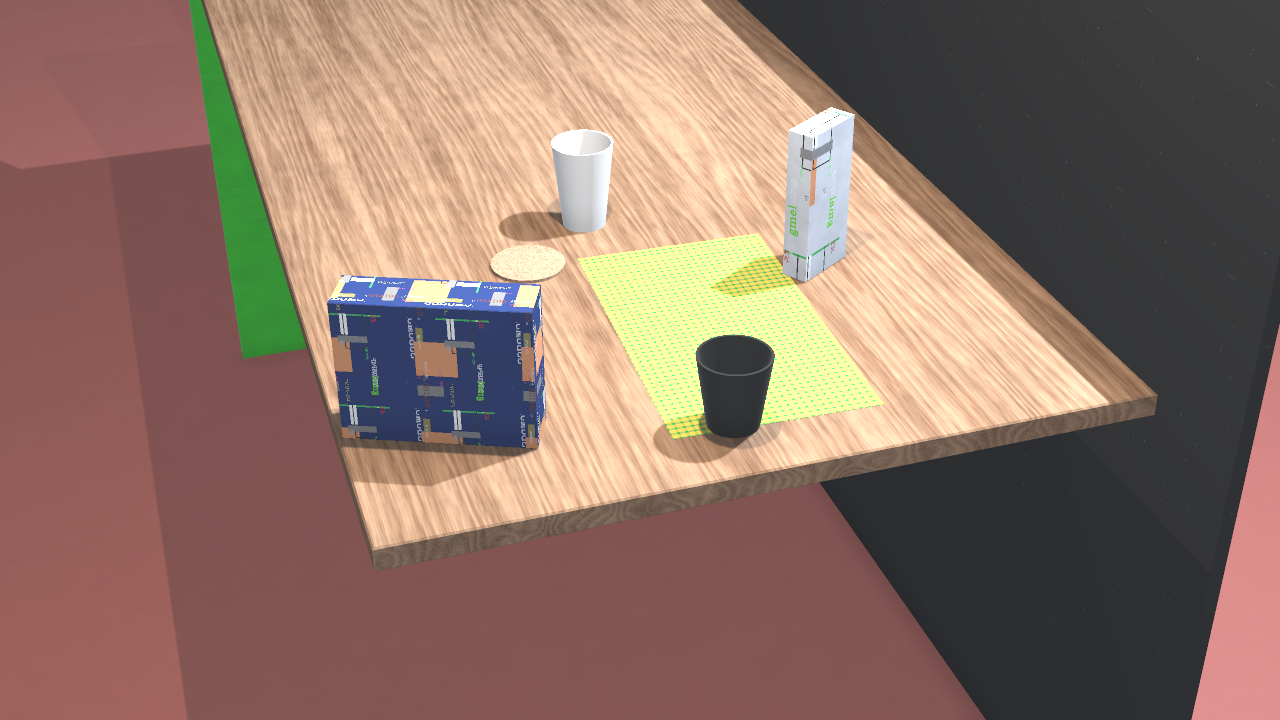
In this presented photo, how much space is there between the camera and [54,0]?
18.203 feet

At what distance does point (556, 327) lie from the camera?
2012 millimetres

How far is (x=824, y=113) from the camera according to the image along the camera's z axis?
80.87 inches

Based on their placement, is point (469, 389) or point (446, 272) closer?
point (469, 389)

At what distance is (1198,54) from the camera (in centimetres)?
189.9

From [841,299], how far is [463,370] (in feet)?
1.74

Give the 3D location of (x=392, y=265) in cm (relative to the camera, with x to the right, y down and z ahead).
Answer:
(-30.9, -11.8, 214.2)

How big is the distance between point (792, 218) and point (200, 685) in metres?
1.37

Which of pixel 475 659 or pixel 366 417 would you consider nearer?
pixel 366 417

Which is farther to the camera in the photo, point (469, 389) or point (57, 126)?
point (57, 126)

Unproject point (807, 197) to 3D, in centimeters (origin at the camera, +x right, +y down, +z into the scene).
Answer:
(19.9, -19.3, 203.9)

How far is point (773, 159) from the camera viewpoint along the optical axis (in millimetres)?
2398

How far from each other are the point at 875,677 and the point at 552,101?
107.6 centimetres

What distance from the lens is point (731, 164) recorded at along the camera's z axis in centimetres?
238.5

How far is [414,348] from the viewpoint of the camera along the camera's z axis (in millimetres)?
1750

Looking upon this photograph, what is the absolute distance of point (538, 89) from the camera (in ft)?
8.57

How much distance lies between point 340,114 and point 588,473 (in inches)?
39.01
